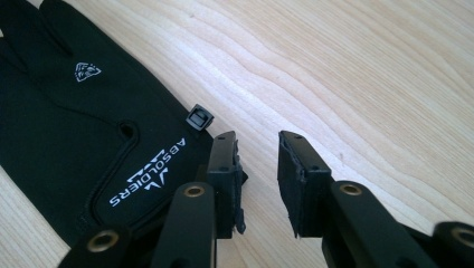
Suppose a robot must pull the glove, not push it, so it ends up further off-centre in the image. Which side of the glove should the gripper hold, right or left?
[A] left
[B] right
[A] left

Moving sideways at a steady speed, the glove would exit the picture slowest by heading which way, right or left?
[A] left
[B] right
[B] right

